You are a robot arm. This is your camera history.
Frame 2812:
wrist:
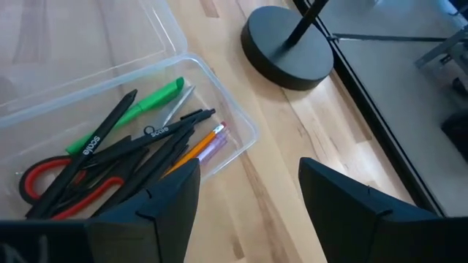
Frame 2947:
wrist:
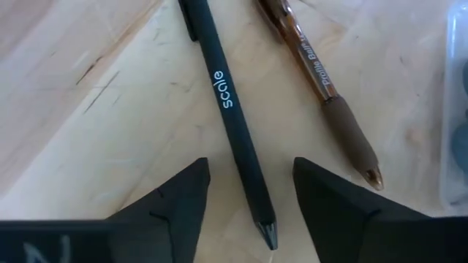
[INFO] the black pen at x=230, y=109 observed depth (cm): 9.7
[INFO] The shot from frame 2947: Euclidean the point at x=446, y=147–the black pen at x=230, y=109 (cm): 9.2
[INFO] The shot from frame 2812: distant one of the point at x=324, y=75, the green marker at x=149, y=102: point at x=324, y=75
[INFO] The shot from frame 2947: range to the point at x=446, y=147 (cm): 9.9
